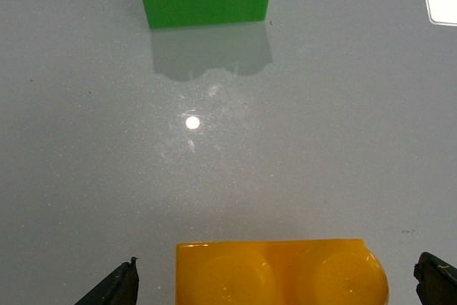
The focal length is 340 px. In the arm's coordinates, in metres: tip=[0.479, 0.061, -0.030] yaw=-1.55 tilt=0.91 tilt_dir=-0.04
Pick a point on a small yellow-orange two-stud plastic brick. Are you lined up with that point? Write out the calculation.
Small yellow-orange two-stud plastic brick: pixel (280, 294)
Where the gripper would land if lowered vertically: (267, 256)
Error right in the picture ≈ 0.004 m
Error up in the picture ≈ -0.010 m
Picture right, in the arm's axes = (cos(yaw), sin(yaw)) = (cos(-1.55), sin(-1.55)) = (0.021, -1.000)
Picture up, in the arm's axes = (-sin(yaw), cos(yaw)) = (1.000, 0.021)
Move = error right · picture right + error up · picture up = 0.004 · (0.021, -1.000) + (-0.010) · (1.000, 0.021) = (-0.010, -0.004) m
Goal = tip + move = (0.479, 0.061) + (-0.010, -0.004) = (0.469, 0.057) m
Distance to move = √((-0.010)² + (-0.004)²) = 0.011 m
Lined up (within 0.02 m)? 0.011 < 0.02, so yes
